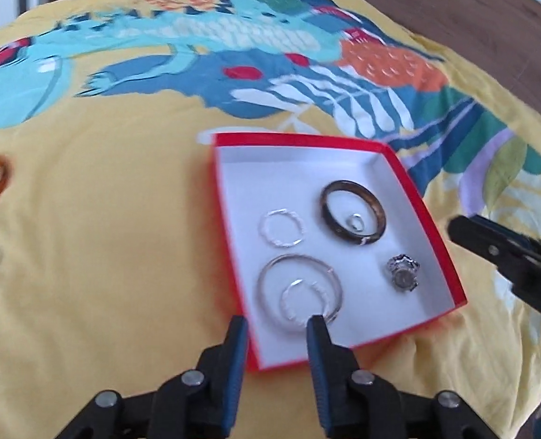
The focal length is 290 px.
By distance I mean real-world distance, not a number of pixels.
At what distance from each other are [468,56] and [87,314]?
1.091 meters

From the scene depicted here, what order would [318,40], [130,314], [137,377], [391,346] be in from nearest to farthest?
[137,377] → [130,314] → [391,346] → [318,40]

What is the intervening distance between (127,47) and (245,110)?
295 mm

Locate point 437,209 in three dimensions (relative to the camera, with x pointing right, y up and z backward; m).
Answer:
(0.209, 0.017, -0.319)

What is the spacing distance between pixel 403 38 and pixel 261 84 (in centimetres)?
54.6

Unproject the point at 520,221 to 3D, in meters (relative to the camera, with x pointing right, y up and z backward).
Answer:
(0.366, 0.009, -0.307)

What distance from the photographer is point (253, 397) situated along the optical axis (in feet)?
0.545

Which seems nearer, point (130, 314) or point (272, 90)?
point (130, 314)

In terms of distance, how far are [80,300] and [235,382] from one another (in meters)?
0.162

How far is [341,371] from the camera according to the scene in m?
0.080

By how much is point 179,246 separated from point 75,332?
0.349 feet

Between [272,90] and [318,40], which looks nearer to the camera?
[272,90]

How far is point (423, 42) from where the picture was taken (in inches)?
25.16

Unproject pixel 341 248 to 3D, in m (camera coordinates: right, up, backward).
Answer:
(0.065, -0.026, -0.259)

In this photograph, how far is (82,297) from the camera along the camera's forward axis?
0.175 meters

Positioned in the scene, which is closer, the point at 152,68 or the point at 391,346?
the point at 391,346

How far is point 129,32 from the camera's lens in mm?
451

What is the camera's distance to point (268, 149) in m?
0.285

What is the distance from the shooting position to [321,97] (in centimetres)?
41.0

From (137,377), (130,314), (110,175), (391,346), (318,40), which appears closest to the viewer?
(137,377)

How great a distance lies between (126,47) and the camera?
401 millimetres

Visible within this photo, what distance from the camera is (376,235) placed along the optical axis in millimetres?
270

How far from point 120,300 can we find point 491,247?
246 mm
